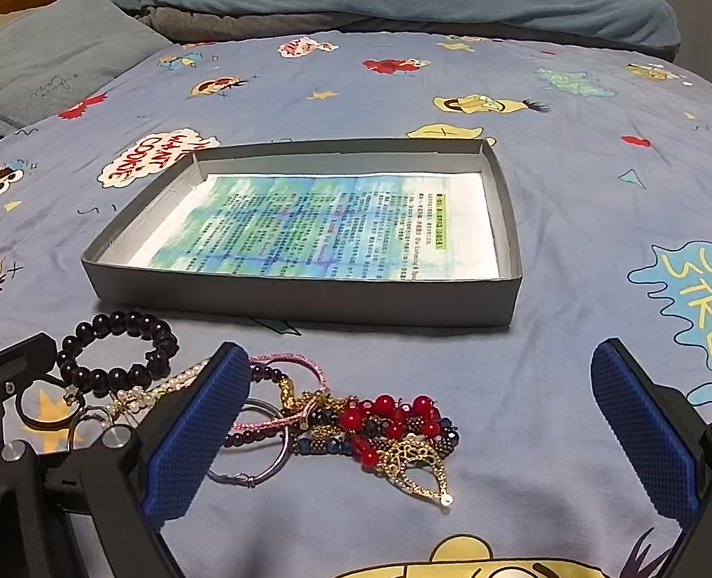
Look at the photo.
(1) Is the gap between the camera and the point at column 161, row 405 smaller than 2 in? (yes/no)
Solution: no
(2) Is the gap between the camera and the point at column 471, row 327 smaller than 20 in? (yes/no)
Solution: yes
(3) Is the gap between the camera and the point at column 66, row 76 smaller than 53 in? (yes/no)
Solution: yes
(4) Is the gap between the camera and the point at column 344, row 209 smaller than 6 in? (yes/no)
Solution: no
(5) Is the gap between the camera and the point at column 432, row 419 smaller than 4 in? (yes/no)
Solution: no
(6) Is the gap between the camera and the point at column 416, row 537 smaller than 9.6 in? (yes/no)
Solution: yes
